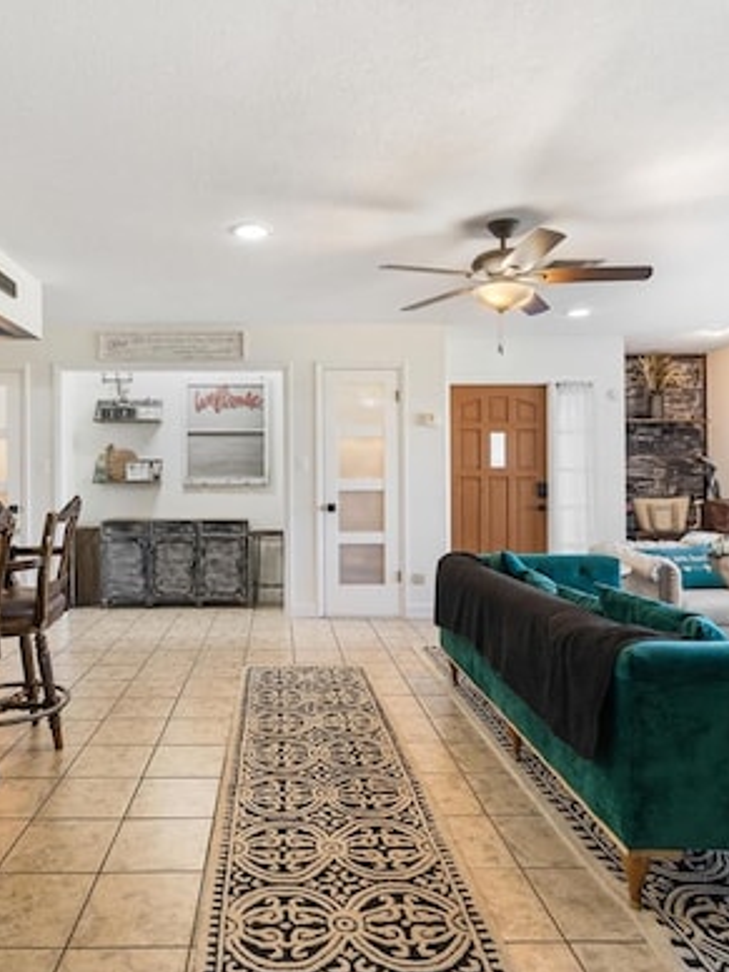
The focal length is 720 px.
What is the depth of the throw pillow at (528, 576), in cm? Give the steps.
Edge pixels: (499, 552), (554, 595)
True span ≈ 32.9 cm
Apparent span = √((554 − 499)² + (595 − 552)²) = 70 px
Depth = focal length × true span / apparent span = 720 × 32.9 / 70 = 338.4 cm
